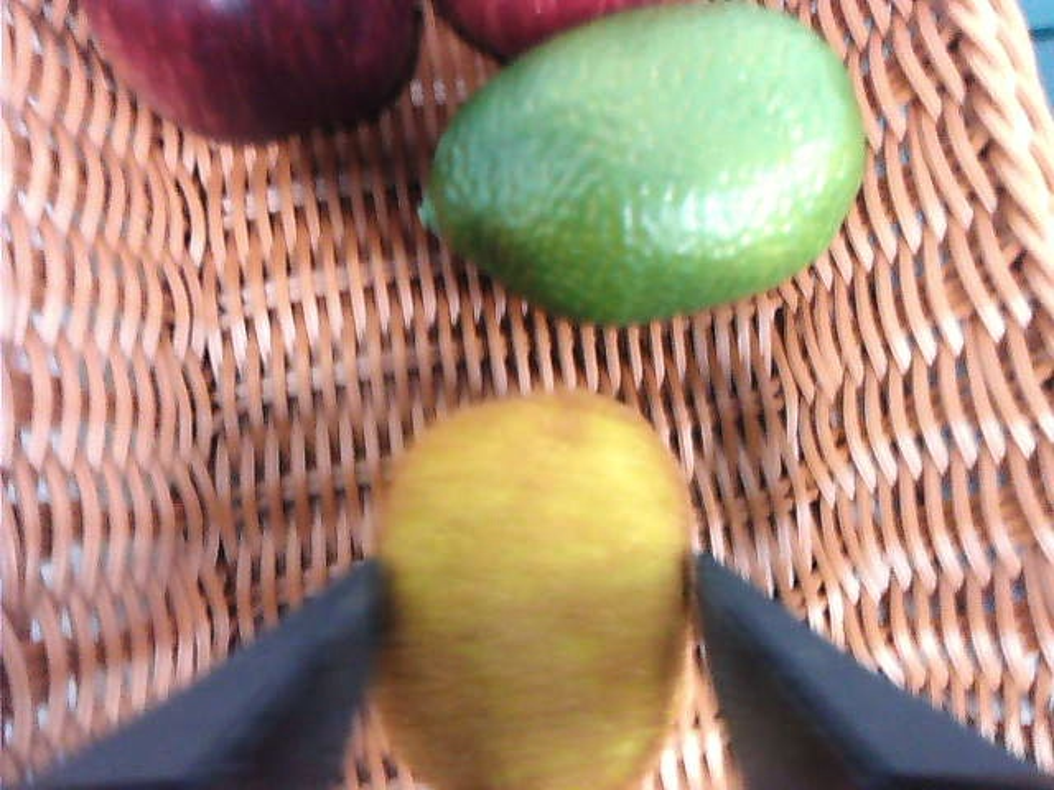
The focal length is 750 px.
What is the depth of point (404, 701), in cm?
11.7
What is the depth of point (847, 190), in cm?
13.6
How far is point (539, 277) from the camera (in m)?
0.139
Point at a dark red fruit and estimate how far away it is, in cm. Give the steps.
Position in the image: (249, 56)
Opposite edges: (119, 72), (412, 72)
Apparent size = 412 - 119 = 293 px
Actual size ≈ 5.6 cm
Distance from the camera = focal length * actual size / apparent size = 750 * 5.6 / 293 = 14.3 cm
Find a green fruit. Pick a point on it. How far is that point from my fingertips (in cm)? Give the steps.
Where the fingertips would meet: pixel (545, 575), depth ≈ 12.3 cm
Green fruit: pixel (651, 157), depth ≈ 12.7 cm
Ahead = object depth - fingertip depth = 12.7 - 12.3 = 0.4 cm
Right of the fingertips ≈ 1.8 cm
Down from the fingertips ≈ -7.0 cm
Total distance = sqrt(ahead^2 + right^2 + down^2) = sqrt(0.4^2 + 1.8^2 + (-7.0)^2) = 7.2 cm
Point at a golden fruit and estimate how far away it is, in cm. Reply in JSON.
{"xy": [536, 576], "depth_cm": 11.6}
